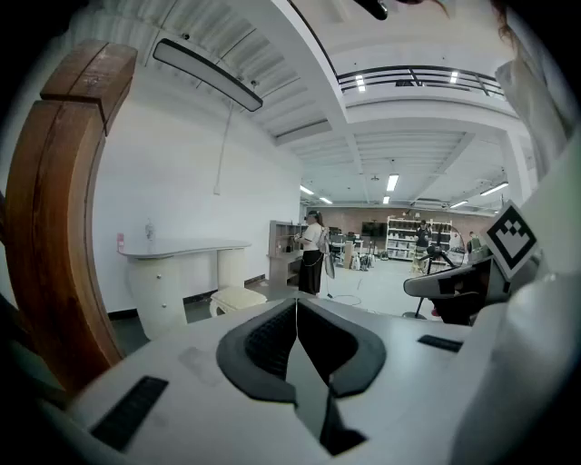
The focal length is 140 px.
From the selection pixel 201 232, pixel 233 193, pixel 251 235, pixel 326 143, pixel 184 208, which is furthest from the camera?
pixel 326 143

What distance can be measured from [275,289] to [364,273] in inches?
105.04

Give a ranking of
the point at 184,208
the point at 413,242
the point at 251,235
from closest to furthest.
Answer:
the point at 184,208 → the point at 251,235 → the point at 413,242

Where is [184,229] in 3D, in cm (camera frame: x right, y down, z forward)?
(-109.9, -2.8, 119.2)

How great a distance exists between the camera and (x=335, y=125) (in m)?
1.479

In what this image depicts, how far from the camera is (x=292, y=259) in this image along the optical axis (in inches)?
87.48

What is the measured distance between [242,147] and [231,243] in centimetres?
135.8

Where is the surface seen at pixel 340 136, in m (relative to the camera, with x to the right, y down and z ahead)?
(0.816, -1.615, 1.979)

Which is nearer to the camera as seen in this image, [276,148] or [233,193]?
[233,193]

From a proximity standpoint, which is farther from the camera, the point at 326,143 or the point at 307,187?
the point at 307,187

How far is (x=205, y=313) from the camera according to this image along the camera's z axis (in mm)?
1138

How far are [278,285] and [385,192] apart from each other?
15.484 feet

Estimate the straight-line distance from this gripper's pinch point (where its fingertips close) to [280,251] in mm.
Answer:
2484

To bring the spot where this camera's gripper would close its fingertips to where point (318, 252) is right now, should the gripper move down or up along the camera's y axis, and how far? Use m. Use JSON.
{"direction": "down", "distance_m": 0.252}

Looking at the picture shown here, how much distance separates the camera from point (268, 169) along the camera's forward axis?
6.978ft

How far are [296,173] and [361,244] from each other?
3.558m

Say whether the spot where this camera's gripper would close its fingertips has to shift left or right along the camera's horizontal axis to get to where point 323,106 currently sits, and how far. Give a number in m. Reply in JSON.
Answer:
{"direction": "right", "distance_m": 0.335}

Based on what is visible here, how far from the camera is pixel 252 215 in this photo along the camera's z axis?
196.4 centimetres

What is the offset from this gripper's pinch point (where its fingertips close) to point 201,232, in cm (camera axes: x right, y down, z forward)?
(-100.4, -4.3, 124.2)

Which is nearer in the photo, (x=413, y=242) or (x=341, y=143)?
(x=341, y=143)

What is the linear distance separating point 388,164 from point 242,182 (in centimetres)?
308.0

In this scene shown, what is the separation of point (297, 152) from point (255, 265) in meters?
2.390

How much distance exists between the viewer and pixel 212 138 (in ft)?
4.243

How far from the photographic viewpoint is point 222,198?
153.2 cm

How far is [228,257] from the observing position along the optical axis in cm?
120.5

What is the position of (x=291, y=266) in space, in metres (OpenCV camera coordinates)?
(-0.014, 0.700, 2.724)

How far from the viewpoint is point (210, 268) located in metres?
1.455
